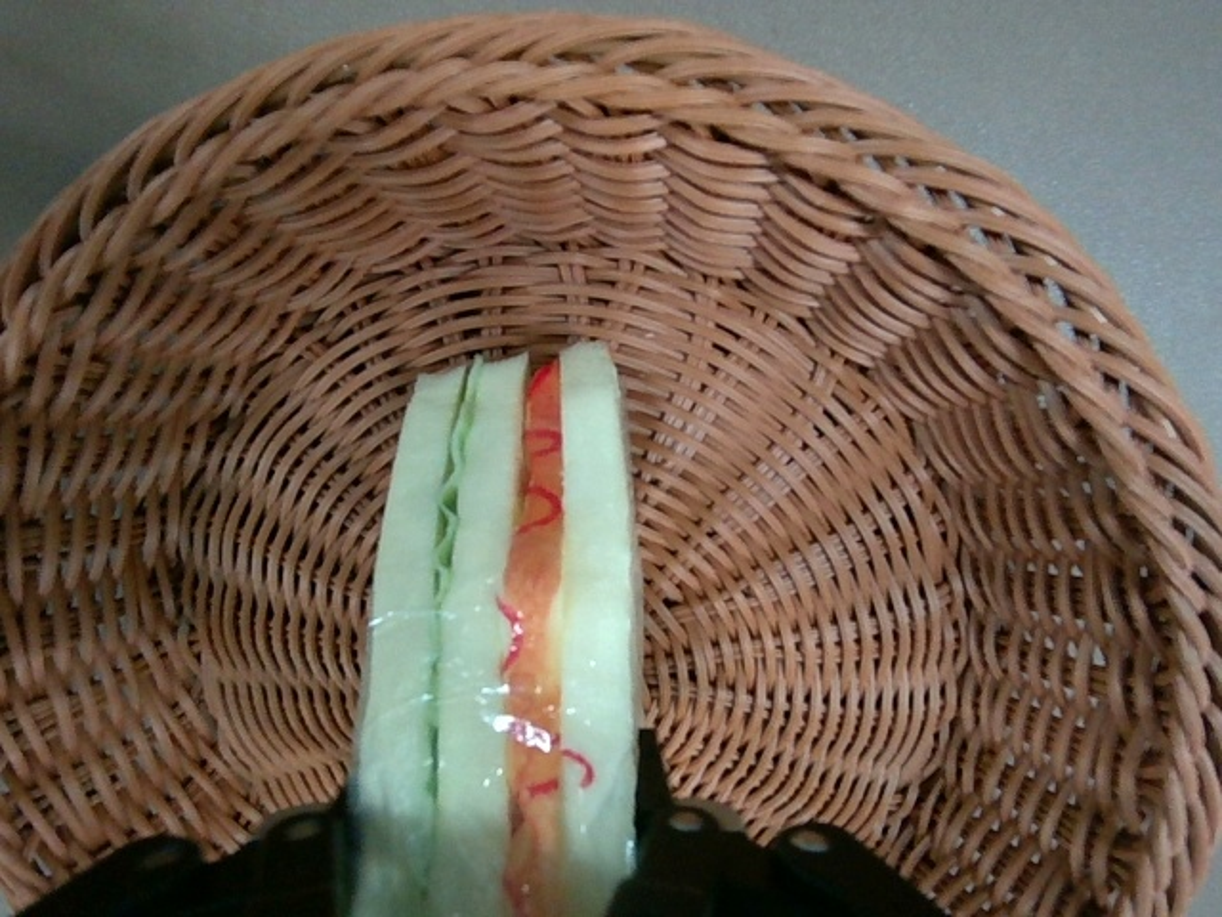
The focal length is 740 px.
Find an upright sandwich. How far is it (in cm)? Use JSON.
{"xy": [501, 633], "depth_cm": 12.7}
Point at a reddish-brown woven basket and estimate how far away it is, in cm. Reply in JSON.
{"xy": [898, 480], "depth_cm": 17.5}
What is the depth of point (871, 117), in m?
0.13
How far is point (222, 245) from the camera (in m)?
0.16
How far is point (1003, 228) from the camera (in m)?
0.13
